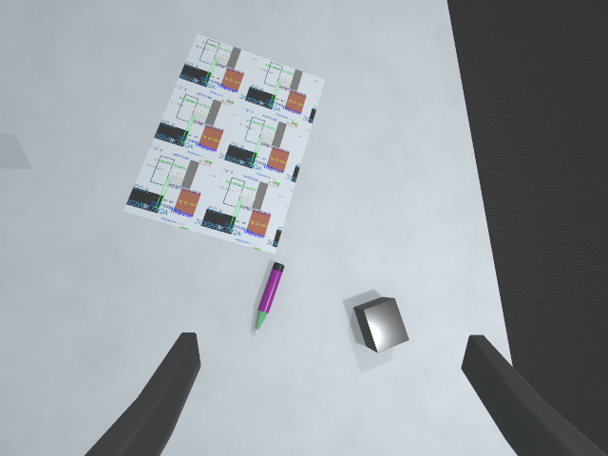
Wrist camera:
Find the distance between the marker seen at (x=269, y=294) and the camera. Use metres. Digits only.
0.390
From the camera's point of view, is the surface at (x=351, y=131) or the block seen at (x=381, y=324) farther away?
surface at (x=351, y=131)
Work out how far the surface at (x=300, y=104) is from the camera's viewpoint. Use metres. Digits only.
0.465
Find the distance between the surface at (x=125, y=62) and the camera. Use metres. Digits only.
0.428
Where along the depth axis is the surface at (x=601, y=297), counting from the camera, in metres? Digits only.
1.219
please estimate depth for the surface at (x=210, y=171)
Use metres. Digits only.
0.421
What's the range from the camera to the surface at (x=382, y=236), in metres? Digits only.
0.450
Can you tell how far the surface at (x=528, y=33) is from the camera, in metres? Digits only.
1.415
